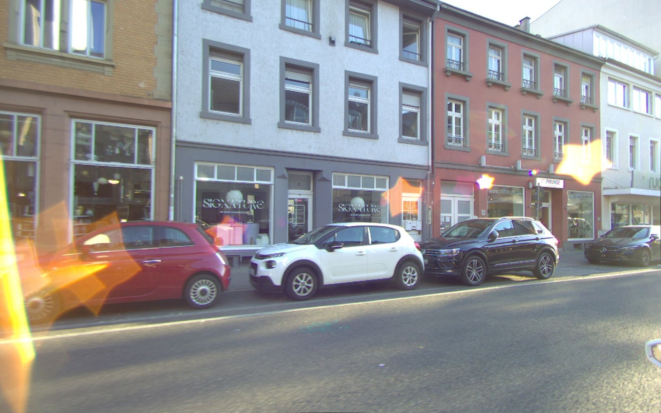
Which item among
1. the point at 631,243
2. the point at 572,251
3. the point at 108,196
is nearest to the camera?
the point at 631,243

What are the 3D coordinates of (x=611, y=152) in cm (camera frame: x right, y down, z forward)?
(1606, -314, 1955)

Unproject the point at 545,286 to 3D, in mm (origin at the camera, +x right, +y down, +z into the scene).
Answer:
(4830, 1696, 7719)

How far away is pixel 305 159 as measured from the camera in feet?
36.9

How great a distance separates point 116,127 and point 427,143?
1107 cm

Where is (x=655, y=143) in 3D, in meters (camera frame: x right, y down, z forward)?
(20.61, -4.06, 21.68)

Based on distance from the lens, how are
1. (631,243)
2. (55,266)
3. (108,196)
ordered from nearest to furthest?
(55,266)
(631,243)
(108,196)

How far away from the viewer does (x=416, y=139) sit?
13270 mm

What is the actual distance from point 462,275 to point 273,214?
5800 millimetres

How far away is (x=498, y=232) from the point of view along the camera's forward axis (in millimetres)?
9464

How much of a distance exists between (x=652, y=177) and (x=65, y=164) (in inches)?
1050

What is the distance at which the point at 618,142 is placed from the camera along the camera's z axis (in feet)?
64.8

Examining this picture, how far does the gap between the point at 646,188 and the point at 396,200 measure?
52.0ft

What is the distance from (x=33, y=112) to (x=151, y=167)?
9.18ft

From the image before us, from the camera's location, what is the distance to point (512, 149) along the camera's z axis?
15742mm

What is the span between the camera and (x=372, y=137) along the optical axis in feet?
40.5

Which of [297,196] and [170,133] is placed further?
[297,196]

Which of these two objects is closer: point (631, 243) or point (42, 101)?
point (42, 101)

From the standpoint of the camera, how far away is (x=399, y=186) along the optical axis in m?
12.9

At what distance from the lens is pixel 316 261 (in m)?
6.70

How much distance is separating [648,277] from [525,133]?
9.70 metres

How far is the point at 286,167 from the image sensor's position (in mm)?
11161
